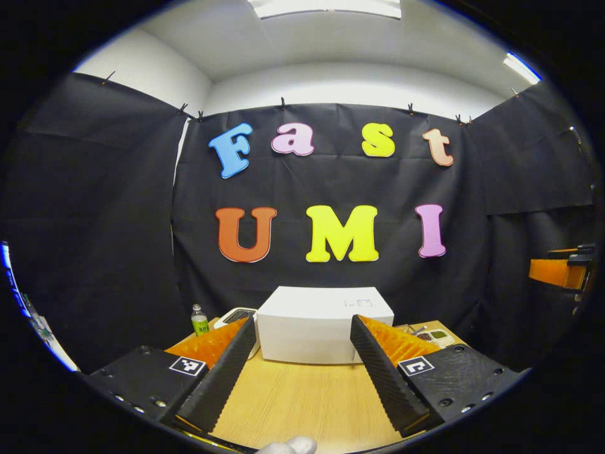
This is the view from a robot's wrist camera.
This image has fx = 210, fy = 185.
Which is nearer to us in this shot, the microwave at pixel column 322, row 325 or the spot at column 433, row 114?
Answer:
Pretty sure it's the microwave at pixel column 322, row 325.
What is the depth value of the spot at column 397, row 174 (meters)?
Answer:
Looks like 0.869 meters.
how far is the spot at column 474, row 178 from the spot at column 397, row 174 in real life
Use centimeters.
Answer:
Roughly 44.9 centimeters in a straight line.
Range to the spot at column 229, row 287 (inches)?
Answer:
Depth: 34.9 inches.
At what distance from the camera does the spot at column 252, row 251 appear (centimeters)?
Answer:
Estimated at 90.5 centimeters.
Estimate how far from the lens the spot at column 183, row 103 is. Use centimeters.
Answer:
88.3 centimeters from the camera.
